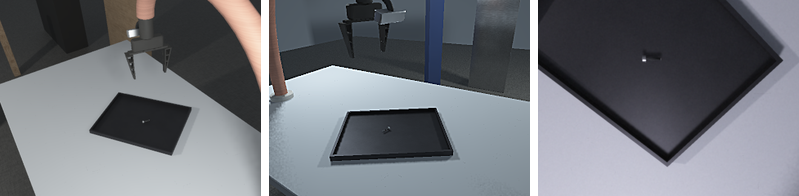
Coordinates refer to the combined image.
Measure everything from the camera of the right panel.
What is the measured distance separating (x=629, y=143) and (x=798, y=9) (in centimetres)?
31.6

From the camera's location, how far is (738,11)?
0.987ft

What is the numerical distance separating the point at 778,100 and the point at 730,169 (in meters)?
0.143

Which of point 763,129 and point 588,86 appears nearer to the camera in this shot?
point 588,86

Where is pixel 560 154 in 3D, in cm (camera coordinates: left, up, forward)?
(18.6, -9.8, 37.1)

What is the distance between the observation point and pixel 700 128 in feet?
1.156

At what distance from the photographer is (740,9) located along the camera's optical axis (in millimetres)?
300

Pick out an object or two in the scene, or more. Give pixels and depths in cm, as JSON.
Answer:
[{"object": "bolt", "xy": [650, 59], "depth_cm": 30.9}, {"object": "tray", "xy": [632, 20], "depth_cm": 29.7}]

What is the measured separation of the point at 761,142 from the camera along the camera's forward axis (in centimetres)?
37.2

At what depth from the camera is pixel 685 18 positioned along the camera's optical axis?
0.299m

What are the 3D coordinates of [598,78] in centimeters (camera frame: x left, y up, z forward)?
(10.5, 3.0, 32.3)

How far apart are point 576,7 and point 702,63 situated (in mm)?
191

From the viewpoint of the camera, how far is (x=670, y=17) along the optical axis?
298mm

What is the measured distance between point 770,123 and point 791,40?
0.426 feet

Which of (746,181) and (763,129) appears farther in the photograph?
(746,181)

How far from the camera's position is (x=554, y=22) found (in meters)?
0.294

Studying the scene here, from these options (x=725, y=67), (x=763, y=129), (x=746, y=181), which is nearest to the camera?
(x=725, y=67)

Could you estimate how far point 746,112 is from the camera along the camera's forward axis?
35.3 centimetres
